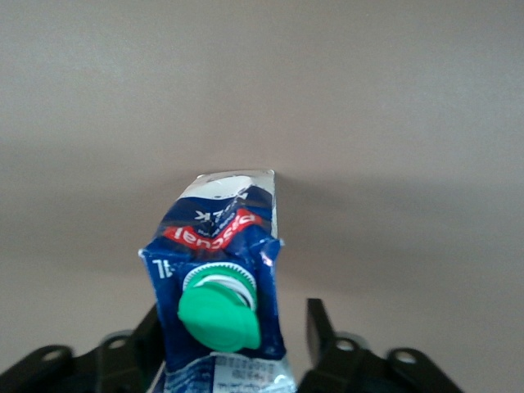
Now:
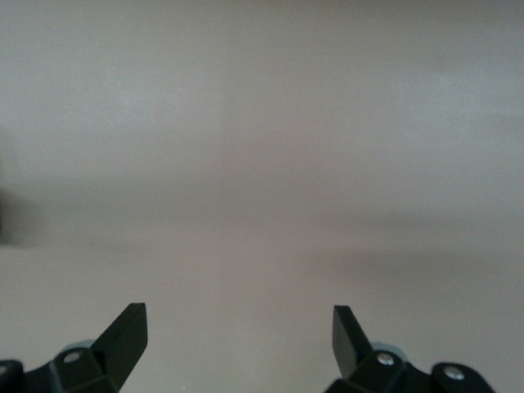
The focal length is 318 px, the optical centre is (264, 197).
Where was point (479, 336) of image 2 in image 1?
out of view
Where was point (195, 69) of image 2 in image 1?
[155, 13]
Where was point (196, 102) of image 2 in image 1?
[156, 78]
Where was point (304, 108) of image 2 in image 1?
[352, 105]
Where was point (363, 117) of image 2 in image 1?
[453, 129]
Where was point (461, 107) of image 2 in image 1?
out of view
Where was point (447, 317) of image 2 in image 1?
out of view
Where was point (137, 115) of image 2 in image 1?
[43, 93]
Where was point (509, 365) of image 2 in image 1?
out of view
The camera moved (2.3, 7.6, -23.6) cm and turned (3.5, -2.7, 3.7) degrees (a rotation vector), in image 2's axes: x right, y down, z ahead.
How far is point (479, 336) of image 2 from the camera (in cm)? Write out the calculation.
Same point in image 1: out of view, so can't triangulate
Depth ≈ 59.1 cm
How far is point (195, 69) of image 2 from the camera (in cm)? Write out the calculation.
Same point in image 1: (155, 13)
Lens distortion: small
With the camera's turn undone = (155, 13) rotated by (-3.5, 2.7, -3.7) degrees = (164, 47)
Disparity in x = 164 − 195 = -31 px
Pixels from centre = 164 − 264 = -100 px
Depth = (focal length × move right − pixels from centre × move ahead) ÷ disparity = (318 × 2.3 − (-100) × (-23.6)) ÷ (-31) = (731.4 − 2360) ÷ (-31) = -1628.6 ÷ (-31) = 52.5 cm
